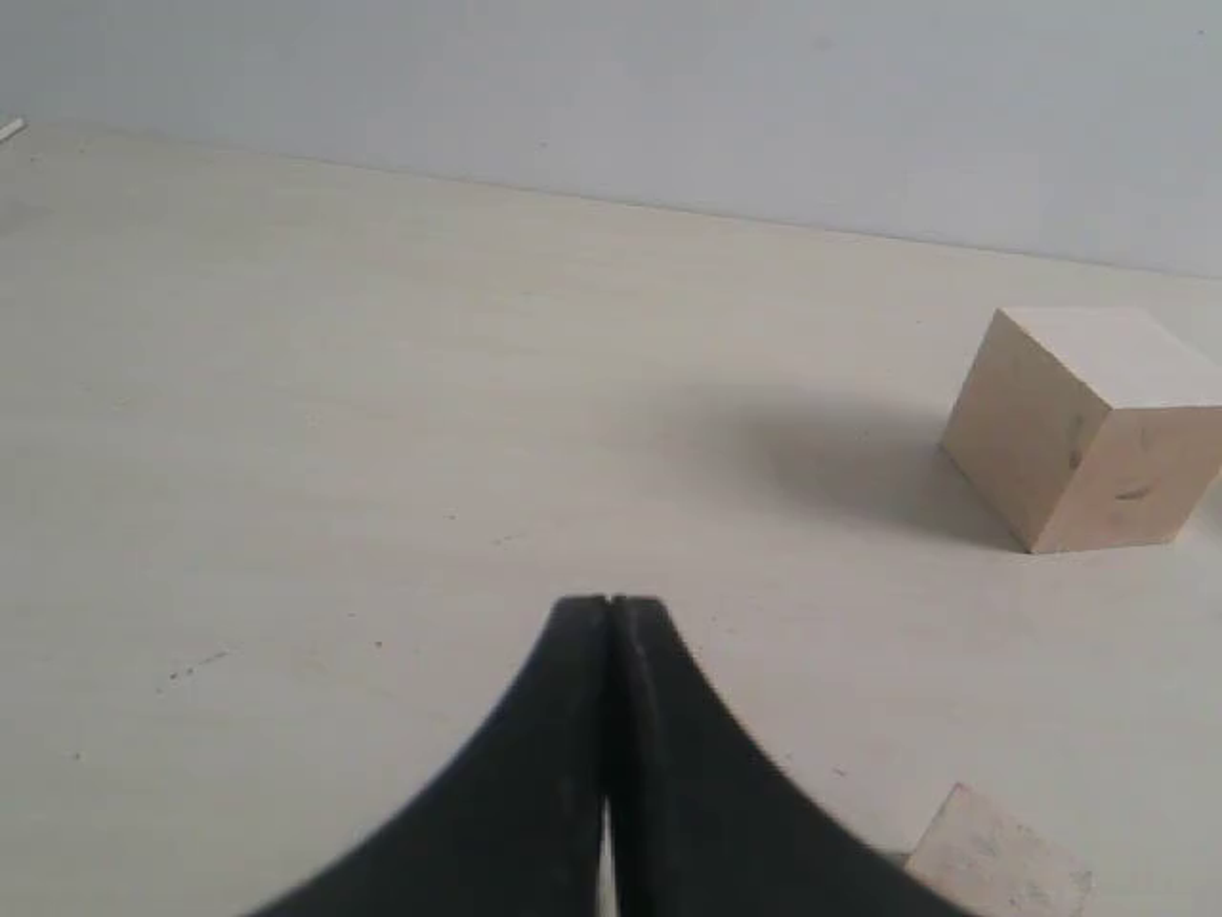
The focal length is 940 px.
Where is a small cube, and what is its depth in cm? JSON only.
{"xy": [1083, 428], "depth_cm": 38.1}
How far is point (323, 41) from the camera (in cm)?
60.4
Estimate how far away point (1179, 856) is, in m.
0.30
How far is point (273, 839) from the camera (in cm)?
26.7
